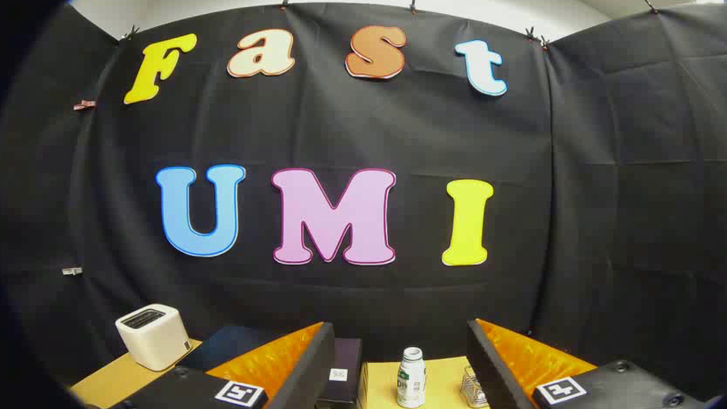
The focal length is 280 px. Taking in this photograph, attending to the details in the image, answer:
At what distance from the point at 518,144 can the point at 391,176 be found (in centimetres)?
46.3

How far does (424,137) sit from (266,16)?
81.9 centimetres

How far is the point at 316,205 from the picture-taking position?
825 millimetres

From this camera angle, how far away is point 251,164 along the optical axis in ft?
2.671

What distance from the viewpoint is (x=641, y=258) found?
50.1 centimetres

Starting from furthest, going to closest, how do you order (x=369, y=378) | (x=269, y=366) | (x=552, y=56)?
1. (x=552, y=56)
2. (x=369, y=378)
3. (x=269, y=366)

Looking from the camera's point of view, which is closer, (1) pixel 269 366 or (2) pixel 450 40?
(1) pixel 269 366

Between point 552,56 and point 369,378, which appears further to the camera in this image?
point 552,56

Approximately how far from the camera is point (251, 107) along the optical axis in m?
0.811

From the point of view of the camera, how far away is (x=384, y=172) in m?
0.835

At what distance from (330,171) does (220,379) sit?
0.777m

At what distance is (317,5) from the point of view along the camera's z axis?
0.785 metres

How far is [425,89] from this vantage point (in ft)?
2.697

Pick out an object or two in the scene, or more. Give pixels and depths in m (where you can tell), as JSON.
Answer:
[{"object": "white toaster", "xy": [151, 335]}, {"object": "black toaster oven", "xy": [343, 401], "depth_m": 0.331}, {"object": "white bottle", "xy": [411, 378], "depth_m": 0.468}, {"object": "small clear container", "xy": [473, 388]}]

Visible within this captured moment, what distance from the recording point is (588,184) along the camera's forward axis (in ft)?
2.338

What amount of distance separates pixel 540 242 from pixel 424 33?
947 mm

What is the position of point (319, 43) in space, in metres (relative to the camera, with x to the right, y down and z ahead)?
(-0.169, -0.613, 0.810)

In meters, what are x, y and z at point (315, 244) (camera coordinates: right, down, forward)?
(-0.144, 0.135, 0.825)
